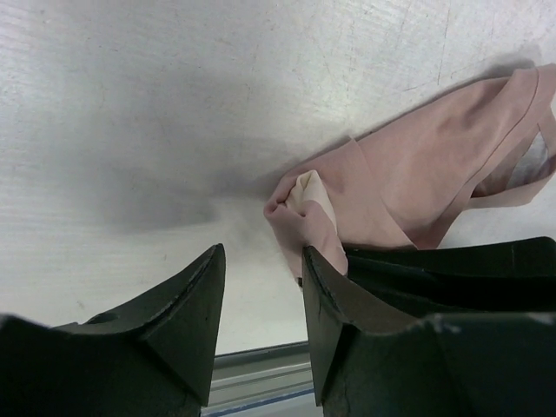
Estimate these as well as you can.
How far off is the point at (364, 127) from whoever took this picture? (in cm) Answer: 16 cm, roughly.
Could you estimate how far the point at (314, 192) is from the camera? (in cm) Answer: Estimated at 15 cm.
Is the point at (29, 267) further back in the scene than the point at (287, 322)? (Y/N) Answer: N
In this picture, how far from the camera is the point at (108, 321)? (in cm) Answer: Around 7 cm.
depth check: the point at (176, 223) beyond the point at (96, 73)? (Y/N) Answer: Y
